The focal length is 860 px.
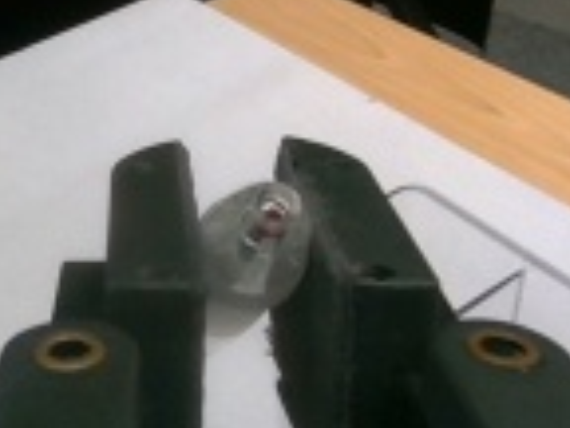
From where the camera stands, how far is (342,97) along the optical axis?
491mm

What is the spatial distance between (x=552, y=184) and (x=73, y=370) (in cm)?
42.2

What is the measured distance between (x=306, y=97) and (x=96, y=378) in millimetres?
435

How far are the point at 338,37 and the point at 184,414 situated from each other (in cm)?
52.5

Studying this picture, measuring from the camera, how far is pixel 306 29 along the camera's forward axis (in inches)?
23.25

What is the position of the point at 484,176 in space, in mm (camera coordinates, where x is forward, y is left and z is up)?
(433, -94, 19)

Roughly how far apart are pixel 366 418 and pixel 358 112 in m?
0.406

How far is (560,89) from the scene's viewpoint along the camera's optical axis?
1.671 m

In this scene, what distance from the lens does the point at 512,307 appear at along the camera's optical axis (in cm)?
24.9

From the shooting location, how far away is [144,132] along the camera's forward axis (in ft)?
1.547

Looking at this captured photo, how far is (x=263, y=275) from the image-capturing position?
91mm

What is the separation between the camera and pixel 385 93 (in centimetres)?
52.8

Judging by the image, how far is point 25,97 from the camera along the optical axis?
50.4 cm

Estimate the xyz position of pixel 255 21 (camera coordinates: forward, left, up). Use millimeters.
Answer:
(604, 22, 135)

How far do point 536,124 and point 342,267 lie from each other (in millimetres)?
442

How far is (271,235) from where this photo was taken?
91 mm

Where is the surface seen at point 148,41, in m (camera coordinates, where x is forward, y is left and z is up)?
(0.547, 0.089, 0.112)
